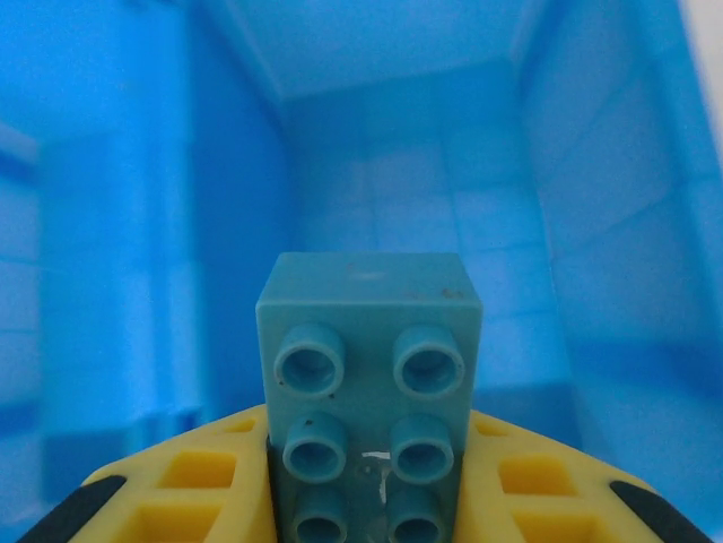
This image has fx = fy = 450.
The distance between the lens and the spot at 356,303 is 62 millimeters.
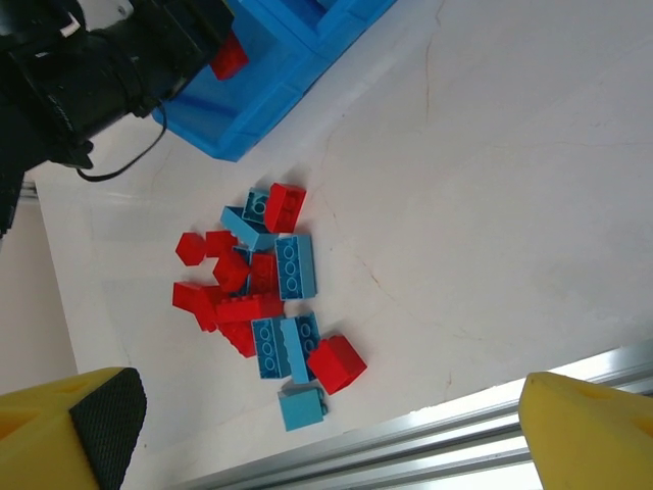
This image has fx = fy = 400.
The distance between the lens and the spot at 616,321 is 262 millimeters.
